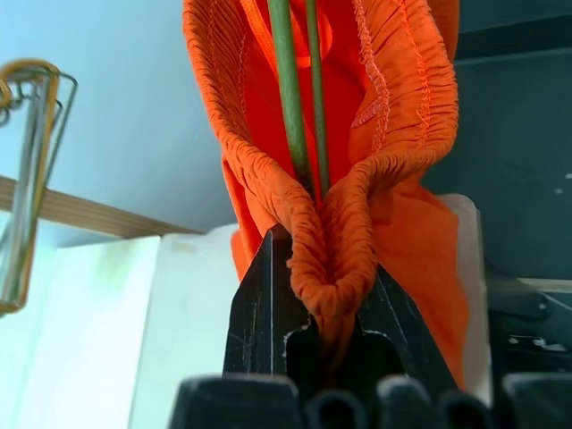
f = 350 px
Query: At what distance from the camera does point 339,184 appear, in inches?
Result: About 2.9 inches.
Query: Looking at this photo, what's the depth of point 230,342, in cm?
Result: About 6.0 centimetres.
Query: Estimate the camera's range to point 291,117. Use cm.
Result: About 8.6 centimetres.
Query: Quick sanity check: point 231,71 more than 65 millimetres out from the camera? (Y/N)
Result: Y.
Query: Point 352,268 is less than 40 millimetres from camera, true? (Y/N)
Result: N.
